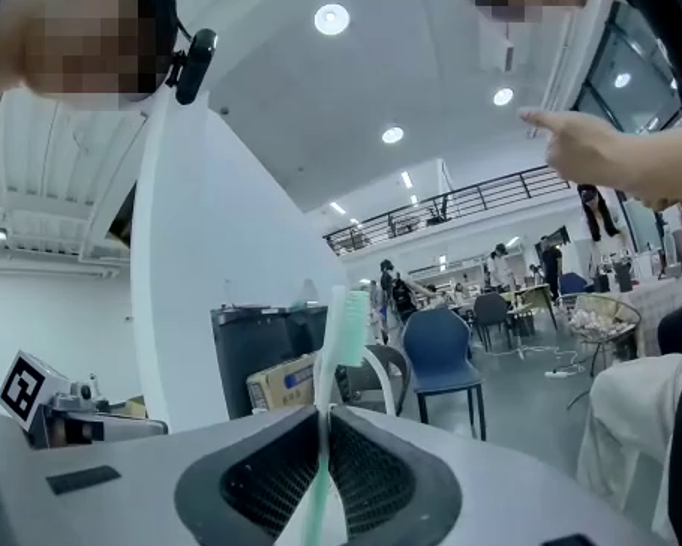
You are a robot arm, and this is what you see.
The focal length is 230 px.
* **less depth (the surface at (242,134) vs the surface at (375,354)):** the surface at (375,354)
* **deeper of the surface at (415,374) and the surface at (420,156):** the surface at (420,156)
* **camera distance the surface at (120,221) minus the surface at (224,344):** 3ft
